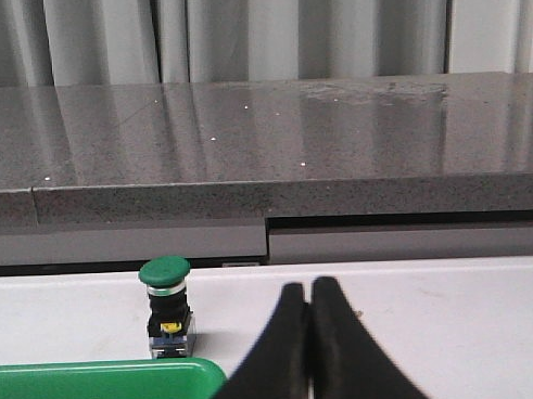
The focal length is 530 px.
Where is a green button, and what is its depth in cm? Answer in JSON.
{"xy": [167, 270], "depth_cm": 41.2}
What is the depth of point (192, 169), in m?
0.572
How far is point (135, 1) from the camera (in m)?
1.057
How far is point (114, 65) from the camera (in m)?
1.117
